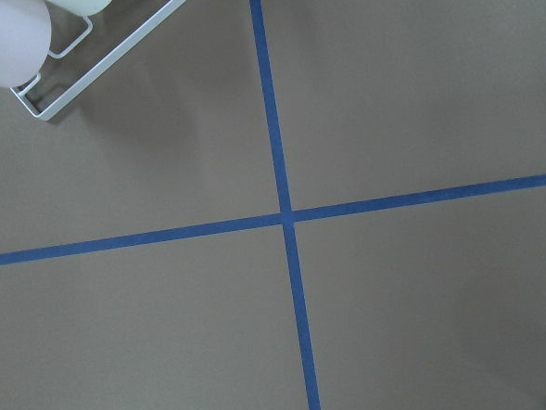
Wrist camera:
How much distance separates the camera from point (455, 48)?
A: 18.8 cm
B: 9.5 cm
C: 37.2 cm
D: 4.8 cm
Answer: C: 37.2 cm
At what distance from the camera does point (372, 72) appear?
A: 37.7 cm
B: 67.4 cm
Answer: A: 37.7 cm
How far does point (34, 16) lie from the point of view of this shot?
A: 18.5 cm
B: 30.1 cm
Answer: B: 30.1 cm
